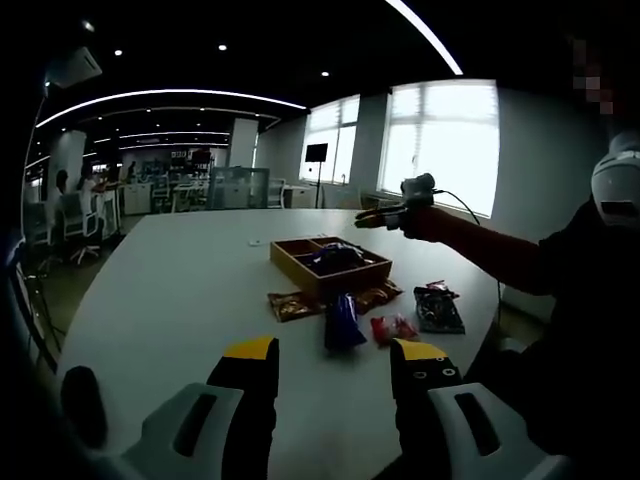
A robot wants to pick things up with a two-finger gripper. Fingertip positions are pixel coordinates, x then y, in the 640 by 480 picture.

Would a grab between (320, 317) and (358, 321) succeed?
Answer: Yes

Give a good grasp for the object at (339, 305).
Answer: [[318, 318], [360, 320]]

